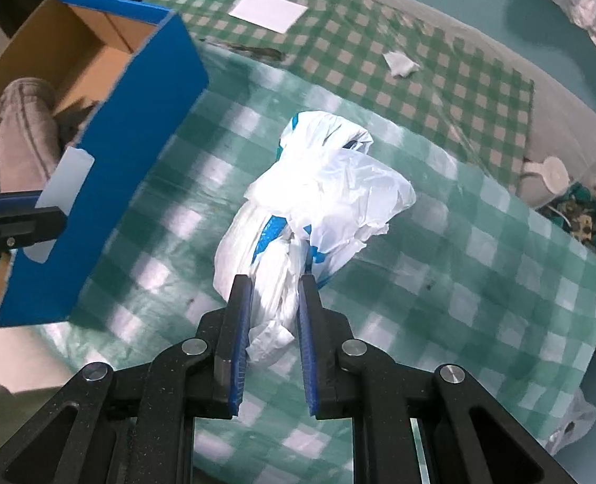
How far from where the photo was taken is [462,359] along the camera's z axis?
0.874ft

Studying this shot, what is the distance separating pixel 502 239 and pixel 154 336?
348mm

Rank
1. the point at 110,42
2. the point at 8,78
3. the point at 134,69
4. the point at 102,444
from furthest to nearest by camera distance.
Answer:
the point at 110,42, the point at 8,78, the point at 134,69, the point at 102,444

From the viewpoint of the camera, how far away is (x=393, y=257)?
11.04 inches

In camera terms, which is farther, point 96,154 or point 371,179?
point 96,154

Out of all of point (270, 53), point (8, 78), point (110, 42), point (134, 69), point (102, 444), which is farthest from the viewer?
point (270, 53)

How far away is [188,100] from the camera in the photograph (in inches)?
11.28

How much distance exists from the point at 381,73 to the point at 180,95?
556 mm

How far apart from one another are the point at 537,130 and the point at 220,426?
110.0cm

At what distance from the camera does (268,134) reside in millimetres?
297

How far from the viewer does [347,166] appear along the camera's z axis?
12.7cm

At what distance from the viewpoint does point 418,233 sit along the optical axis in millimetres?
282

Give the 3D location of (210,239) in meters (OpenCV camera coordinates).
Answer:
(-0.078, -0.001, 0.286)

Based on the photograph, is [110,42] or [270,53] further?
[270,53]

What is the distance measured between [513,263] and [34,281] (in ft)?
1.44

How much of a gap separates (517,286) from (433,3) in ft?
2.40

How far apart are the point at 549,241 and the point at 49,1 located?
0.64 m

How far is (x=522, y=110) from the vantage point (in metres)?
0.62

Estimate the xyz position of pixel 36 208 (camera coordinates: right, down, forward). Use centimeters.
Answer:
(-13.3, -1.3, 12.6)

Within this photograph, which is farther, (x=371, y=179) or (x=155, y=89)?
(x=155, y=89)

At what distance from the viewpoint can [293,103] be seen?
0.30 metres

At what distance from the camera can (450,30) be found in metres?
0.64

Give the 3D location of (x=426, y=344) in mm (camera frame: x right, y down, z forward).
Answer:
(117, 95, 270)
